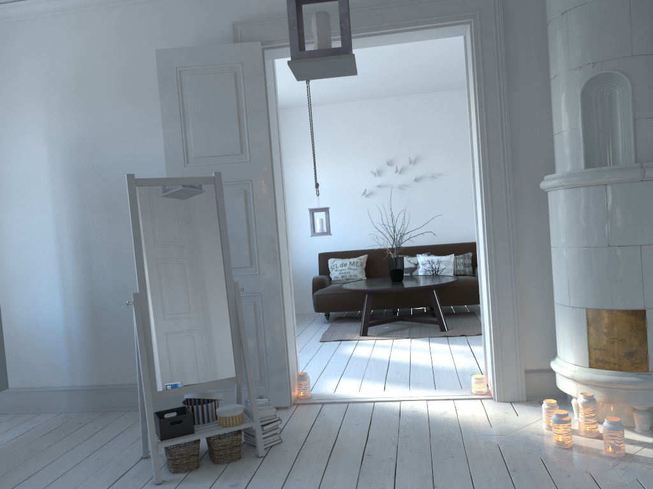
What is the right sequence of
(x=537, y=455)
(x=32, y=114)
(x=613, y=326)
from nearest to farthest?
(x=537, y=455) → (x=613, y=326) → (x=32, y=114)

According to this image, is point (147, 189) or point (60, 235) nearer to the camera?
point (147, 189)

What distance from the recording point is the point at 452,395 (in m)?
3.63

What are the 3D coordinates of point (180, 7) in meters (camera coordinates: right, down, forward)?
(-0.96, -1.62, 3.70)

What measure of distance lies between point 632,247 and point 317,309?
14.4 feet

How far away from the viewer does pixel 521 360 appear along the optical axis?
11.3 feet

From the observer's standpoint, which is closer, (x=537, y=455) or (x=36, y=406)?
(x=537, y=455)

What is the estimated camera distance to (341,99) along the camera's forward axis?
7344mm

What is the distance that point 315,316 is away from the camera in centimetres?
745

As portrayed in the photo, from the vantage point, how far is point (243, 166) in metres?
3.57

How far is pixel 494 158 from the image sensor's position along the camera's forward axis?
3.41m

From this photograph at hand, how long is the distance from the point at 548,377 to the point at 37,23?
4.08m

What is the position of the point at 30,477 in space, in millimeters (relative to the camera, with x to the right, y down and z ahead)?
(-1499, 1130, 2868)

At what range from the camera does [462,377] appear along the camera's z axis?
4069 millimetres

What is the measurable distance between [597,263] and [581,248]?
11 cm

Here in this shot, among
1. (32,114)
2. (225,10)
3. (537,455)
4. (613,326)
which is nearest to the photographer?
(537,455)

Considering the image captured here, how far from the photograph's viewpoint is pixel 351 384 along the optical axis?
4.12 metres

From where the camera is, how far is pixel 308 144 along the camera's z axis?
7.63 metres

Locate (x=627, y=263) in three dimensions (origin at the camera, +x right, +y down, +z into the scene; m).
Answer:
(1.48, 0.04, 2.79)

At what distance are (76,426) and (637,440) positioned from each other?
127 inches

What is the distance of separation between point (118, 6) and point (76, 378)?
8.40 feet

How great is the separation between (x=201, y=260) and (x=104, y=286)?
128 cm
